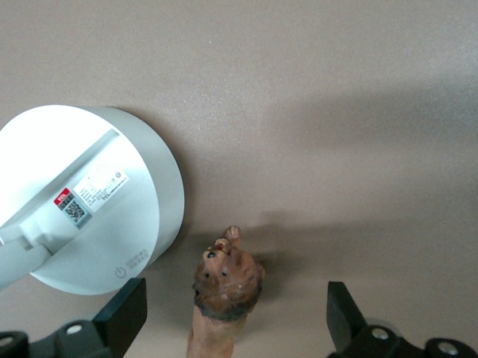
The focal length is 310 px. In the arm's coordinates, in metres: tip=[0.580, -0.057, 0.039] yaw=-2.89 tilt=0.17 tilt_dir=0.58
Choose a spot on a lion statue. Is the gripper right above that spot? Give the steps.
Lion statue: pixel (227, 289)
Where the gripper would land: (237, 299)
Offset right in the image ≈ 0.002 m
Offset up in the image ≈ 0.018 m
Image right, in the arm's axes = (cos(yaw), sin(yaw)) = (cos(-2.89), sin(-2.89)) = (-0.969, -0.249)
Image up, in the arm's axes = (-sin(yaw), cos(yaw)) = (0.249, -0.969)
Move = offset right · image right + offset up · image up = 0.002 · (-0.969, -0.249) + 0.018 · (0.249, -0.969) = (0.003, -0.018) m
Target = tip + move = (0.580, -0.057) + (0.003, -0.018) = (0.583, -0.075) m
Distance to move = √(0.003² + (-0.018)²) = 0.018 m
Lined up (within 0.02 m)? 0.018 < 0.02, so yes
